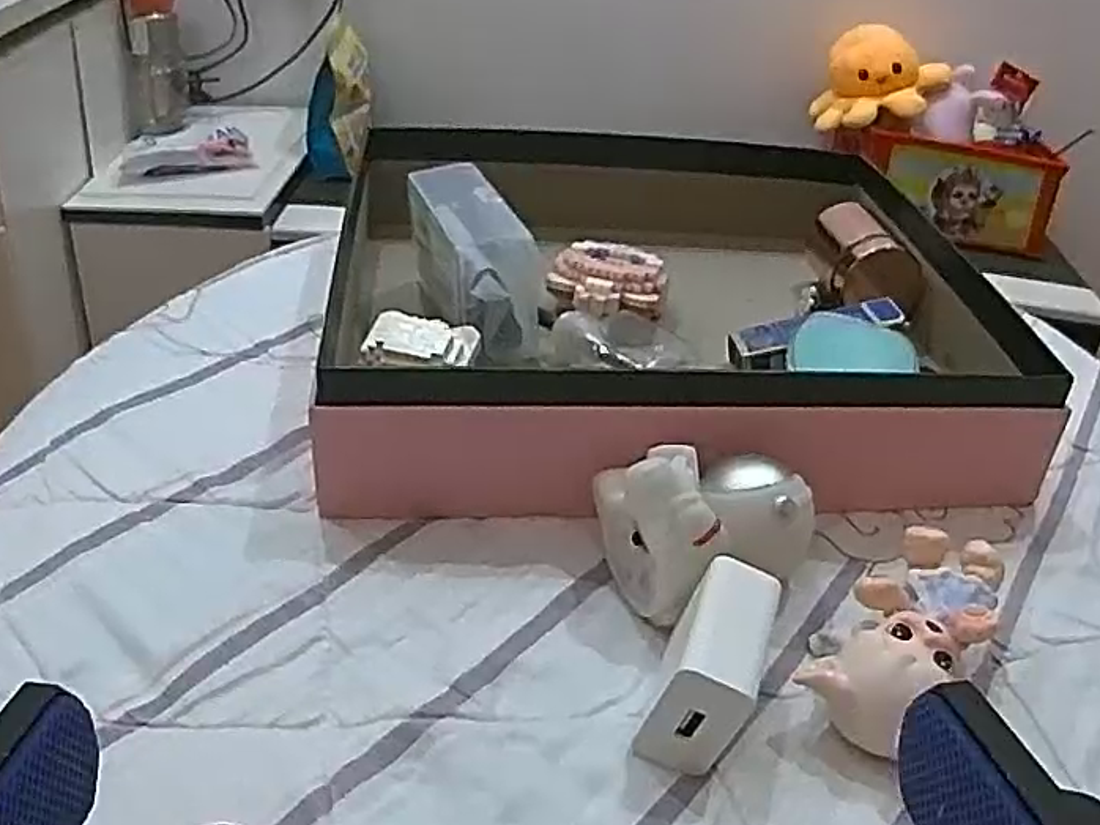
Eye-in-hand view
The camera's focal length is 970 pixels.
Question: If I push the white charger block located at (717, 650) from its right side, will it move away from the centre or toward the centre of the photo?
Options: away from the centre | toward the centre
Answer: toward the centre

Question: To set a cup down right next to the white charger block located at (717, 650), which side of the image should it go on, right or left?
Options: right | left
Answer: right

